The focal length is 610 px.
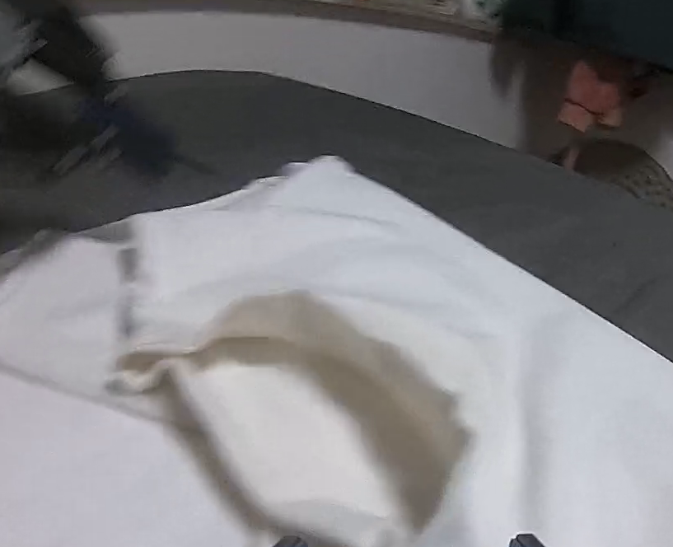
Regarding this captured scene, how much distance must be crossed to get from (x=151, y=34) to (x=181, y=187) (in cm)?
52.3

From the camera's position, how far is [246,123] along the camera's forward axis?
2.044ft

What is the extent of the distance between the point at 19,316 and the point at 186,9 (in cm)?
73.3

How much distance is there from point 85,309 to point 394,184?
29.3 cm

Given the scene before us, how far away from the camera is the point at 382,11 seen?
3.708 ft

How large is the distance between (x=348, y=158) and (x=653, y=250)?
0.906 feet

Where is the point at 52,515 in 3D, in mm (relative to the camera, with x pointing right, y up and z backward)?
(-92, -70, -168)

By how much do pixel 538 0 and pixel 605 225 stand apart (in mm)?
983

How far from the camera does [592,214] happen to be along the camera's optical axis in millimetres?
525

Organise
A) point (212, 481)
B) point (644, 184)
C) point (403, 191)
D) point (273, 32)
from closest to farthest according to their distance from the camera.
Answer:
point (212, 481), point (403, 191), point (273, 32), point (644, 184)

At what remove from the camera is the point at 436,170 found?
55.2 cm

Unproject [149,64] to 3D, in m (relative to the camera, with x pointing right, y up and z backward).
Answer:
(-0.281, 0.320, -0.858)

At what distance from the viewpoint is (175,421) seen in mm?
199

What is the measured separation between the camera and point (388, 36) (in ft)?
3.837

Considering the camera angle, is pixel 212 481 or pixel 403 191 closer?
pixel 212 481

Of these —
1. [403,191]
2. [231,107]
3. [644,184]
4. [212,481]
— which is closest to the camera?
[212,481]

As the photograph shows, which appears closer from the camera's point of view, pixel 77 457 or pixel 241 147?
pixel 77 457

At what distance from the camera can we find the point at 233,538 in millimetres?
164

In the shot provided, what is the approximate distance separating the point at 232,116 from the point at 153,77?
0.948ft

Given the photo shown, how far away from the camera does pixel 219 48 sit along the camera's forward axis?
928 millimetres

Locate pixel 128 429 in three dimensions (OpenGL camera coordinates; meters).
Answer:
(-0.075, -0.052, -0.205)

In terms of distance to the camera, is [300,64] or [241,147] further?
[300,64]

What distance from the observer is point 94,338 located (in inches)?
9.83
